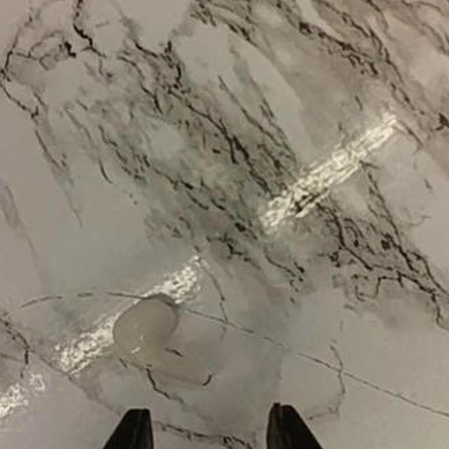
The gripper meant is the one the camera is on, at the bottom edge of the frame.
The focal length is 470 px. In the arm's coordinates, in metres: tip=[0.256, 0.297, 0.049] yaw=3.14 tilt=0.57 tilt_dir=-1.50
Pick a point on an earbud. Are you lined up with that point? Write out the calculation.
Earbud: pixel (144, 328)
Spot straight below the gripper: (217, 381)
Offset right in the picture ≈ -0.022 m
Offset up in the picture ≈ 0.017 m
Picture right, in the arm's axes = (cos(yaw), sin(yaw)) = (cos(3.14), sin(3.14)) = (-1.000, 0.002)
Picture up, in the arm's axes = (-sin(yaw), cos(yaw)) = (-0.002, -1.000)
Move = offset right * picture right + offset up * picture up = -0.022 * (-1.000, 0.002) + 0.017 * (-0.002, -1.000) = (0.022, -0.017) m
Target = tip + move = (0.256, 0.297) + (0.022, -0.017) = (0.278, 0.280) m
Length of the move = sqrt(0.022^2 + (-0.017)^2) = 0.028 m
Lined up (within 0.02 m)? 0.028 >= 0.02, so no
